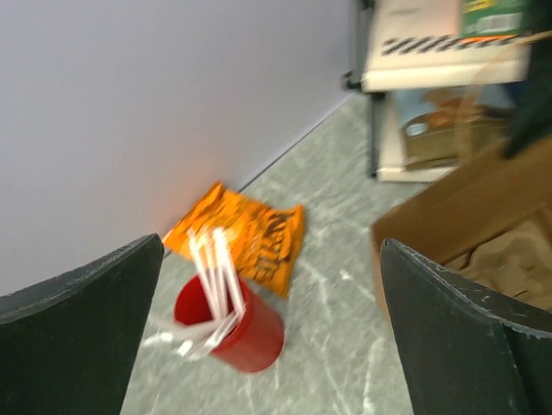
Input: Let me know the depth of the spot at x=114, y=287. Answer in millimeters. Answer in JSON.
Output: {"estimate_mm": 112}
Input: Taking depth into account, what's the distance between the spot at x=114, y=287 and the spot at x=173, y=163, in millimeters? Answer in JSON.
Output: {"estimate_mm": 584}
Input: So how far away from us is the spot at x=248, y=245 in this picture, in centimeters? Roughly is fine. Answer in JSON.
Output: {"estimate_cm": 66}
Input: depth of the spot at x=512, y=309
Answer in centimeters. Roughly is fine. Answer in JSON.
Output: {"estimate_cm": 8}
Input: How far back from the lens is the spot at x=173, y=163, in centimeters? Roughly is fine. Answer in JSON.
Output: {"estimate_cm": 67}
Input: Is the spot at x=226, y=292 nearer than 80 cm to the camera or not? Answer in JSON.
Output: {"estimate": true}
